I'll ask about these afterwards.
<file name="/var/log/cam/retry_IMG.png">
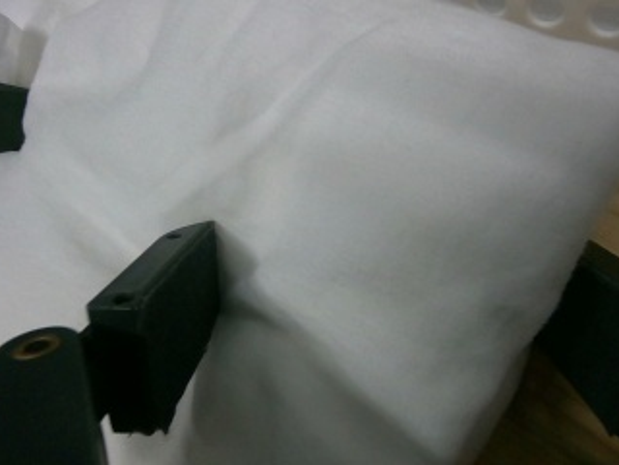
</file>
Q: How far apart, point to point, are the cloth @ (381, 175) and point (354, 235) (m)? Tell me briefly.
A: Just about 0.013 m.
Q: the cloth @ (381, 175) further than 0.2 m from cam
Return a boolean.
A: false
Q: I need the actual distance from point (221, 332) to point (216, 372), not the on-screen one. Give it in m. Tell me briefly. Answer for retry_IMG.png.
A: Somewhere around 0.009 m.
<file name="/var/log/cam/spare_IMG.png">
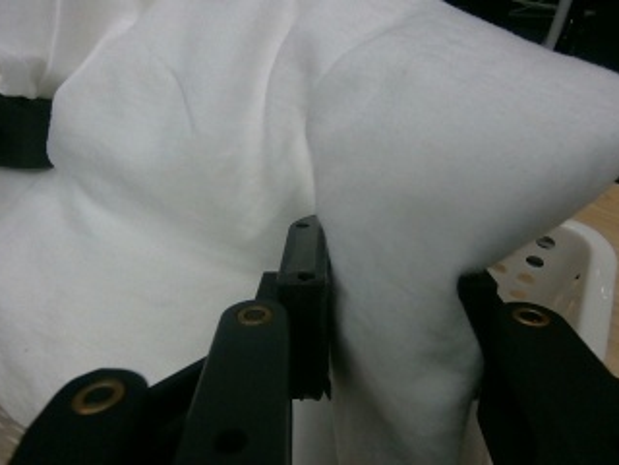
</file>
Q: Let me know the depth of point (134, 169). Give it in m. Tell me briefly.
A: I'd estimate 0.134 m.
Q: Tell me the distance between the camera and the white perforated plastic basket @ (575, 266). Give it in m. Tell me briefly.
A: I'd say 0.192 m.
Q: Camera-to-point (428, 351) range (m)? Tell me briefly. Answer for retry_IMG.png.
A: About 0.077 m from the camera.
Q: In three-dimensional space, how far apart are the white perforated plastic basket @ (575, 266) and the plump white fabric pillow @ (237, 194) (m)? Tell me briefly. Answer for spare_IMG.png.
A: The distance is about 0.163 m.
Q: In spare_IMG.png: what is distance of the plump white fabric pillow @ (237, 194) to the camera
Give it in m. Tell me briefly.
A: I'd say 0.125 m.
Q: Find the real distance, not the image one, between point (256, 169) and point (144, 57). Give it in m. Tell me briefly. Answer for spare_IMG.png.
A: About 0.059 m.
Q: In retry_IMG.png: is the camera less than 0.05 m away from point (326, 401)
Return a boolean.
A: false
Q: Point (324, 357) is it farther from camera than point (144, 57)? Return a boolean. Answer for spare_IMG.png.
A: false
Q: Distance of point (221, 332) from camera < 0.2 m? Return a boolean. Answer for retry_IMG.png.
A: true
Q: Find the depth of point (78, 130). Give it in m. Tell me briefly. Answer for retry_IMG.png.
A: That's 0.144 m.
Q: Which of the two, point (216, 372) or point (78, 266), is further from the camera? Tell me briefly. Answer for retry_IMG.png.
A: Point (78, 266), I'd say.
